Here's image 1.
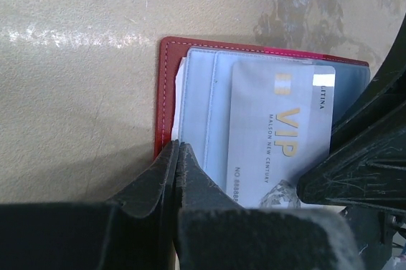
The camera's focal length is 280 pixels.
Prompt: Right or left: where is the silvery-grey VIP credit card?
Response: Right

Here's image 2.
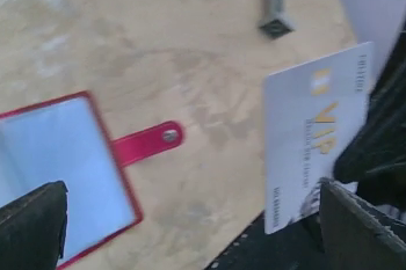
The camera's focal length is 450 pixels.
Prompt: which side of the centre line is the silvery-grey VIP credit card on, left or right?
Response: Right

